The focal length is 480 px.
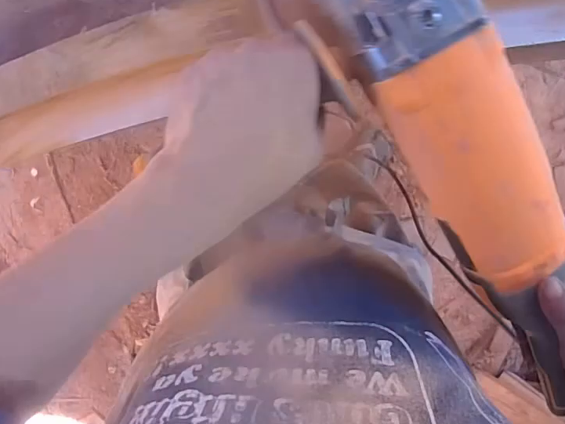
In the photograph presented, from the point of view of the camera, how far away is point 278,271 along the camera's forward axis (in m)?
0.36

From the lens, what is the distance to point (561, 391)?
13.24 inches

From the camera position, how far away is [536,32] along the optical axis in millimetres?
374

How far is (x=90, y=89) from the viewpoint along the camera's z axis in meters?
0.37

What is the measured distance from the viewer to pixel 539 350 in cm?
31.0

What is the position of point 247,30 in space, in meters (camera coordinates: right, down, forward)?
(-0.028, -0.143, 0.362)

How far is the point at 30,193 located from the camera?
4.232 ft

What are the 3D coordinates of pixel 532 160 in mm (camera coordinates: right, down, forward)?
(152, -31, 265)

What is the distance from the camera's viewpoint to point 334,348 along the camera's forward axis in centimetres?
27.4

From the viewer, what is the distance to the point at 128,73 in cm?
37.0

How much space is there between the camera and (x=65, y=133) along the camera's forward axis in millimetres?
384

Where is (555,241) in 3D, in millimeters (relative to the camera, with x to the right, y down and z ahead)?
(179, 19, 279)
